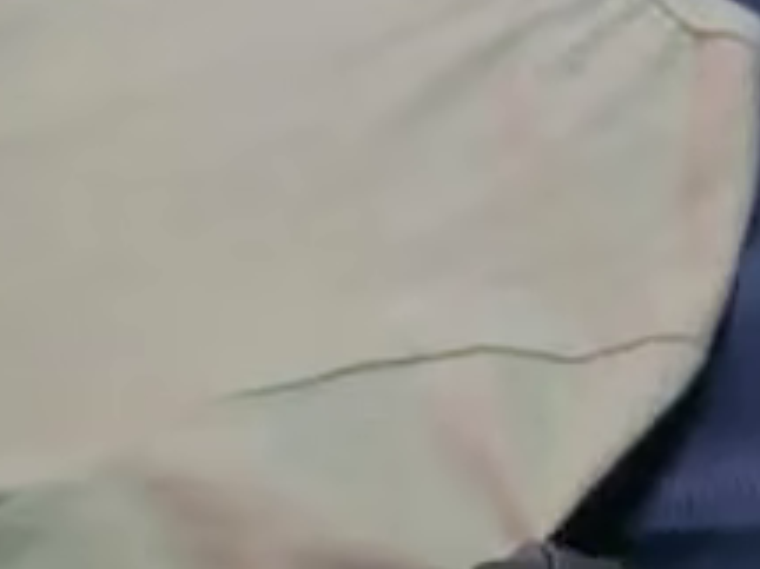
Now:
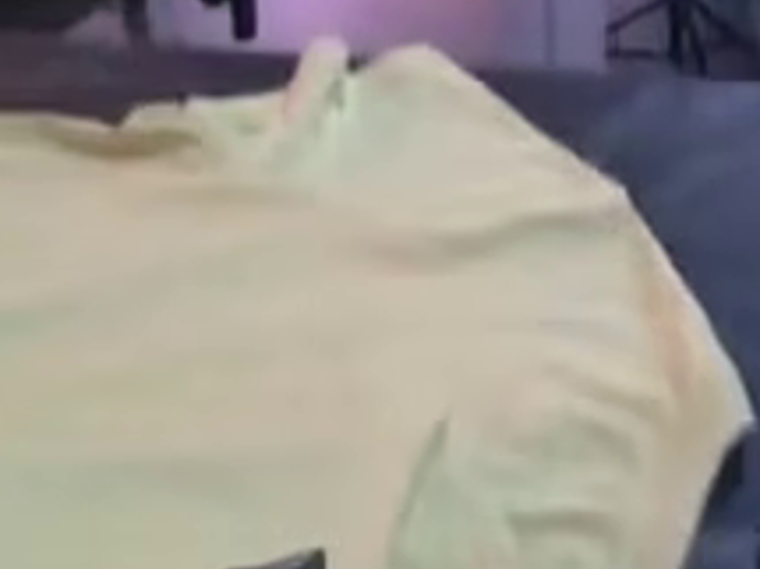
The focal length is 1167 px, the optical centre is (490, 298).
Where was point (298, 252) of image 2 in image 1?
out of view
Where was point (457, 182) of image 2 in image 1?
out of view
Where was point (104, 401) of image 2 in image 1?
out of view
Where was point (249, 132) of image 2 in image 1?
out of view
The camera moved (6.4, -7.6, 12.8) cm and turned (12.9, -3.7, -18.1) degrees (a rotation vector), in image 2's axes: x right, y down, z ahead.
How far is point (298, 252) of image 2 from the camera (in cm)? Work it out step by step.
Match in image 1: out of view, so can't triangulate
Depth by eye ≈ 43.6 cm
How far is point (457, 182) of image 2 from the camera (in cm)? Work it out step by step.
Match in image 1: out of view, so can't triangulate
Depth by eye ≈ 47.6 cm
